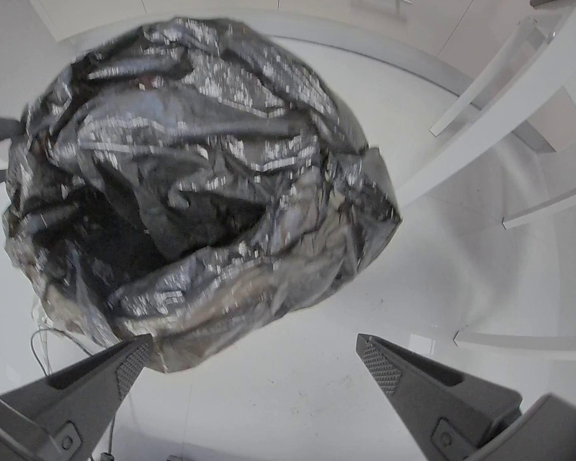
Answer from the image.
Quick sanity check: pixel x=359, y=299 more than 60 cm out from the camera? Answer in JSON.
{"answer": false}

Where along the depth axis is pixel x=418, y=114, counting from the camera, in cm? Answer in JSON.
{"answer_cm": 50.6}

Say the depth of pixel x=430, y=144. Report lengths in cm. Answer in JSON.
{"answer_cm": 48.2}

Which of these is closer to the viewer: pixel x=385, y=409 or pixel x=417, y=138? Answer in JSON.
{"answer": "pixel x=385, y=409"}

For this image, is pixel x=316, y=394 less than 20 cm away from the camera? Answer in JSON.
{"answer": false}

How far away does pixel x=347, y=331 sit from the point where this was shot, in cm? Answer in JSON.
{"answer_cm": 34.2}

From pixel x=359, y=299, how far is pixel x=347, y=331, in cm? Answer in JSON.
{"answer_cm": 5.8}

